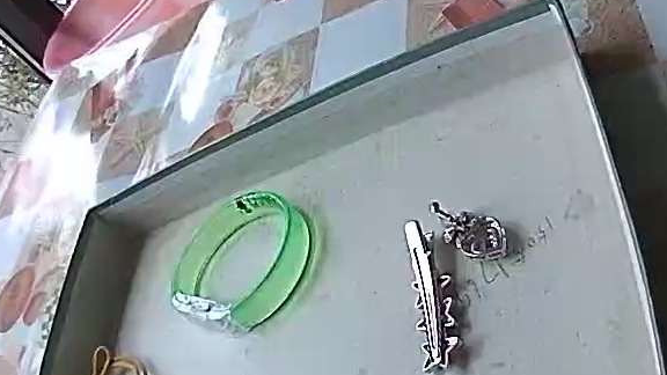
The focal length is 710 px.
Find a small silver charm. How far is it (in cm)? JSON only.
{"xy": [476, 236], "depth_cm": 27.9}
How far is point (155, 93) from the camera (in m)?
0.524
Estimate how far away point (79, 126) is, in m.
0.554
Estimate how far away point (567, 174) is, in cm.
27.9
